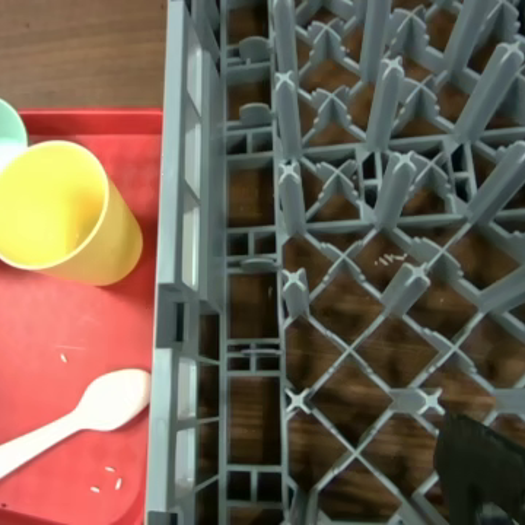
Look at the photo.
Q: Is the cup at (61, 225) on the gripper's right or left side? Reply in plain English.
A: For alignment with the cup at (61, 225), the direction of travel is left.
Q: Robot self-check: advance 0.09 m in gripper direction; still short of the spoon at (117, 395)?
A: yes
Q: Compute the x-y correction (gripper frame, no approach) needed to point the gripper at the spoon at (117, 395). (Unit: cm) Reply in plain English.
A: In gripper coordinates, pointing the fingers straight at the spoon at (117, 395) calls for a shift of 6.1 cm left and 13.3 cm down.
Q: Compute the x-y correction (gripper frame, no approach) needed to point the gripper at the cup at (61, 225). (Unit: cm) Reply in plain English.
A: The alignment correction needed for the cup at (61, 225) in the end effector's frame is 10.1 cm left and 3.9 cm down.
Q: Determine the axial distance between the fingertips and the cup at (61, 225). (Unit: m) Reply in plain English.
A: Along the gripper's pointing direction, the cup at (61, 225) lies ahead of the fingertips by 0.225 m.
